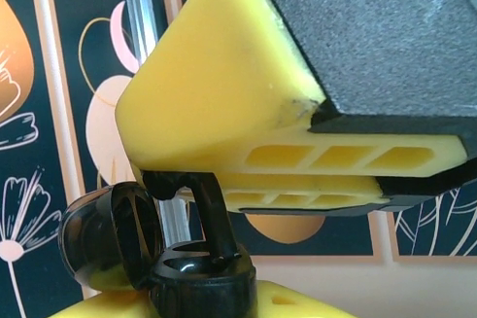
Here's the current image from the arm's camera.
The real-world width of the lid located at (110, 237) is close to two centimetres.
Relative to the camera, the lid located at (110, 237) sits at a depth of seven centimetres.
